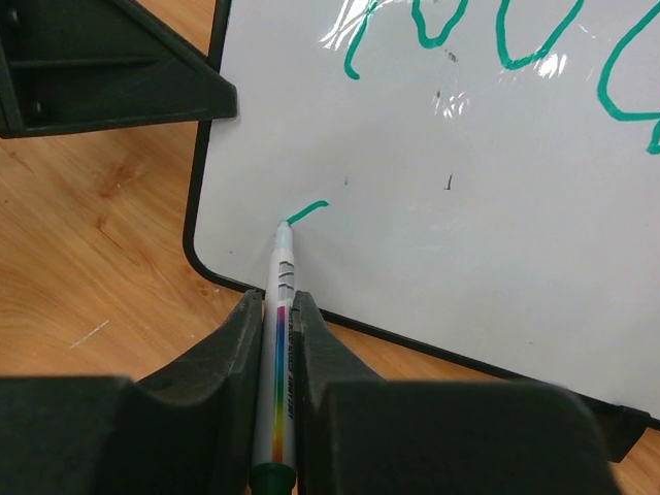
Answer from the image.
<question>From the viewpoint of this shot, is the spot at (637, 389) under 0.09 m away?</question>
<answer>no</answer>
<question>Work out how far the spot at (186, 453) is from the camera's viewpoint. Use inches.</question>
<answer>2.0</answer>
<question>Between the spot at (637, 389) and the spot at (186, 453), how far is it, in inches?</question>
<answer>9.2</answer>
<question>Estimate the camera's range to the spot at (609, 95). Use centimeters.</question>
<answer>16.6</answer>
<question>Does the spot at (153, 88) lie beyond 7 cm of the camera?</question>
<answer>yes</answer>
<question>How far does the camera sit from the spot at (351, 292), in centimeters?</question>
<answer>22.3</answer>
